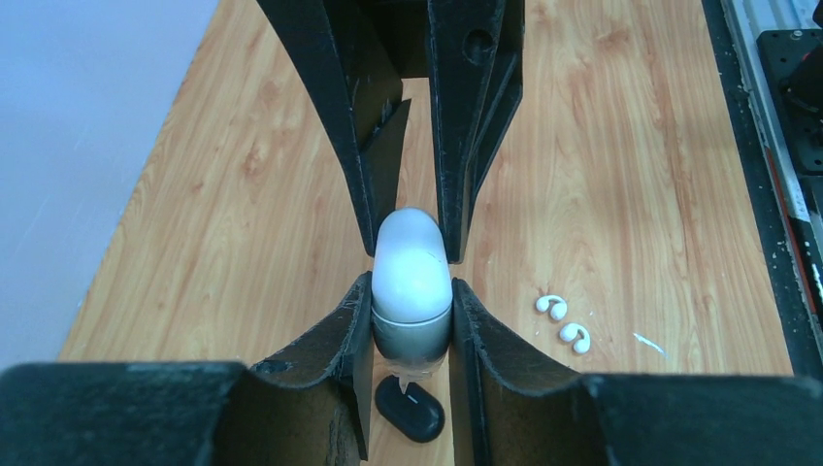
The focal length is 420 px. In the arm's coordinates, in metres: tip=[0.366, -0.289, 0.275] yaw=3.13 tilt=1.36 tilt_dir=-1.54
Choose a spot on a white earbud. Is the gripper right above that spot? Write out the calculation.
White earbud: pixel (573, 329)
Where the gripper would land: (415, 286)
Error right in the picture ≈ 0.097 m
Error up in the picture ≈ 0.044 m, after correcting for the viewing angle (in raw pixels, the point is below the landing spot)
Picture right, in the arm's axes = (cos(yaw), sin(yaw)) = (cos(3.13), sin(3.13)) = (-1.000, 0.012)
Picture up, in the arm's axes = (-sin(yaw), cos(yaw)) = (-0.012, -1.000)
Move = error right · picture right + error up · picture up = 0.097 · (-1.000, 0.012) + 0.044 · (-0.012, -1.000) = (-0.098, -0.043) m
Goal = tip + move = (0.366, -0.289) + (-0.098, -0.043) = (0.268, -0.332) m
Length of the move = √((-0.098)² + (-0.043)²) = 0.107 m
Lined up (within 0.02 m)? 0.107 ≥ 0.02, so no
